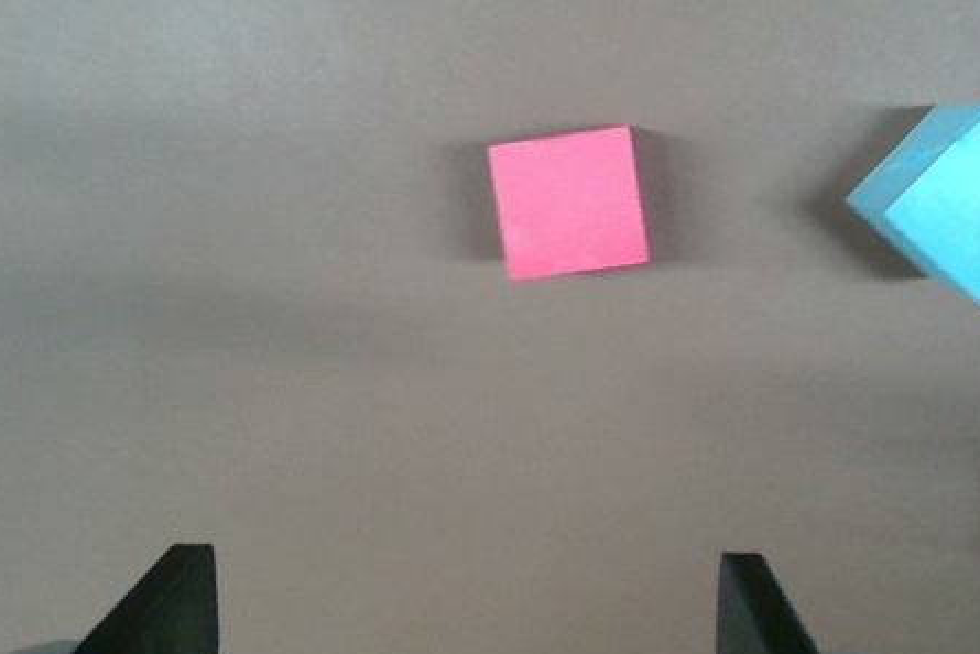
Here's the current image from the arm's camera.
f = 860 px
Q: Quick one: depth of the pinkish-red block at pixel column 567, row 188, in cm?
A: It's about 36.4 centimeters away.
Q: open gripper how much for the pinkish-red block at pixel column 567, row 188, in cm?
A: Something like 5.9 centimeters.
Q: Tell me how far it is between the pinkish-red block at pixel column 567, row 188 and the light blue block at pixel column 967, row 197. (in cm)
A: I'd say 16.6 centimeters.
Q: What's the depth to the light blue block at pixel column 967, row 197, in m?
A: 0.351 meters, roughly.
